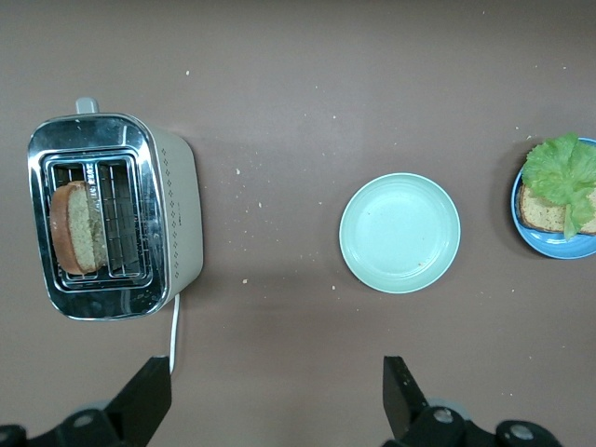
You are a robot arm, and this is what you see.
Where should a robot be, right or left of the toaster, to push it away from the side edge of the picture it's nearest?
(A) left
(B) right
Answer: A
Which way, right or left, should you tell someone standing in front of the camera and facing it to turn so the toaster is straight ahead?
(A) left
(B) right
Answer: B
